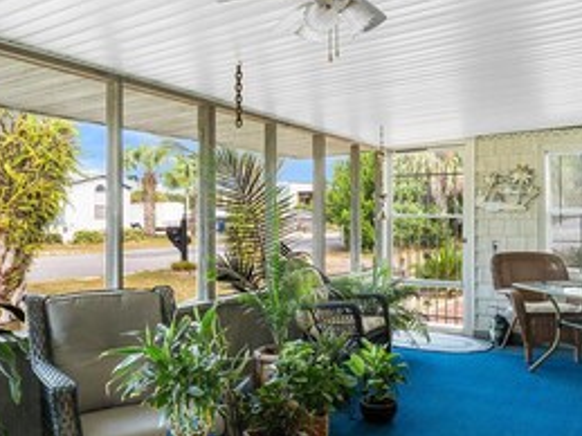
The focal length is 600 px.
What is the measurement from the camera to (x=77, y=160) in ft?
12.3

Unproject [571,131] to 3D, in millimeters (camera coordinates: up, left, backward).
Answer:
(862, -2837, -6008)

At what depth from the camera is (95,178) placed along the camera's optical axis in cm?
382

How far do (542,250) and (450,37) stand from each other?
3.69 meters

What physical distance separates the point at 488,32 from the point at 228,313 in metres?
2.78

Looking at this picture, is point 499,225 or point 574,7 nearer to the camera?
point 574,7

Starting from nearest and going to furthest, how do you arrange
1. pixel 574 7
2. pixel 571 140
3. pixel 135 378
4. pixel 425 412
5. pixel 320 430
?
pixel 135 378 → pixel 574 7 → pixel 320 430 → pixel 425 412 → pixel 571 140

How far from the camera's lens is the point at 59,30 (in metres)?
3.08

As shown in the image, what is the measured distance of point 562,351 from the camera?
18.8ft

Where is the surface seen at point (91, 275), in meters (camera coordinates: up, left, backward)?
(-0.37, 1.27, -3.81)

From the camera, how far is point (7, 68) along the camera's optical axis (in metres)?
3.48

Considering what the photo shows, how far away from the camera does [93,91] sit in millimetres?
3946

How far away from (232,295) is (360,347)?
1232mm

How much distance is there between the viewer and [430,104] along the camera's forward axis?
4.85 metres

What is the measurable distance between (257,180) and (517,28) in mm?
2295

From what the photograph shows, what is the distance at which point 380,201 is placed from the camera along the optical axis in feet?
23.4

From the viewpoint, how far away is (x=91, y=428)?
8.65 feet

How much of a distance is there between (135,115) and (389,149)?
356cm

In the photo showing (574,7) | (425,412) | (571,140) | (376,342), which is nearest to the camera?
(574,7)

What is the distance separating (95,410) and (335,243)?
161 inches

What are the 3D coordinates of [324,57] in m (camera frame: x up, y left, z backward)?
(0.94, -0.20, -3.54)

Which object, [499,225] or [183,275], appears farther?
[499,225]

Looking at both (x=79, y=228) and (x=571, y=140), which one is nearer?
(x=79, y=228)
